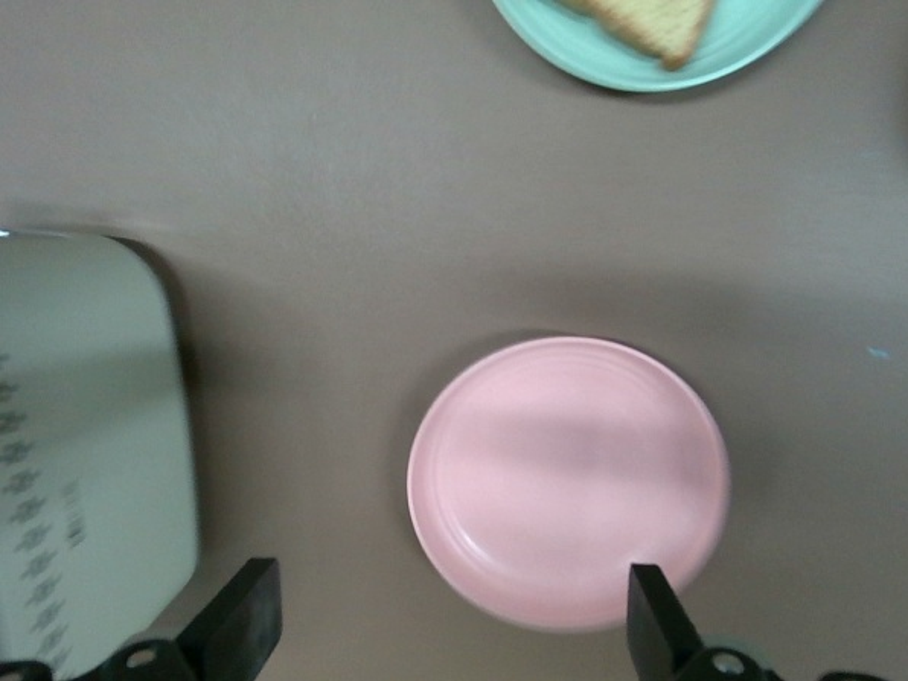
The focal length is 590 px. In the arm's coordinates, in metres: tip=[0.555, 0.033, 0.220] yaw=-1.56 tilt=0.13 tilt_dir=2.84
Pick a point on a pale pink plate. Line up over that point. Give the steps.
Pale pink plate: pixel (570, 463)
Where the gripper would land: (489, 397)
Error right in the picture ≈ 0.052 m
Error up in the picture ≈ -0.047 m
Picture right, in the arm's axes = (cos(yaw), sin(yaw)) = (cos(-1.56), sin(-1.56)) = (0.011, -1.000)
Picture up, in the arm's axes = (-sin(yaw), cos(yaw)) = (1.000, 0.011)
Move = error right · picture right + error up · picture up = 0.052 · (0.011, -1.000) + (-0.047) · (1.000, 0.011) = (-0.046, -0.053) m
Target = tip + move = (0.555, 0.033) + (-0.046, -0.053) = (0.509, -0.020) m
Distance to move = √((-0.046)² + (-0.053)²) = 0.070 m
Lined up before moving (within 0.02 m)? 0.070 ≥ 0.02, so no
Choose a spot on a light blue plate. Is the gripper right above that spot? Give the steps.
Light blue plate: pixel (747, 29)
Where the gripper would land: (489, 397)
Error right in the picture ≈ 0.141 m
Error up in the picture ≈ 0.205 m
Picture right, in the arm's axes = (cos(yaw), sin(yaw)) = (cos(-1.56), sin(-1.56)) = (0.011, -1.000)
Picture up, in the arm's axes = (-sin(yaw), cos(yaw)) = (1.000, 0.011)
Move = error right · picture right + error up · picture up = 0.141 · (0.011, -1.000) + 0.205 · (1.000, 0.011) = (0.207, -0.139) m
Target = tip + move = (0.555, 0.033) + (0.207, -0.139) = (0.762, -0.106) m
Distance to move = √(0.207² + (-0.139)²) = 0.249 m
Lined up (within 0.02 m)? 0.249 ≥ 0.02, so no
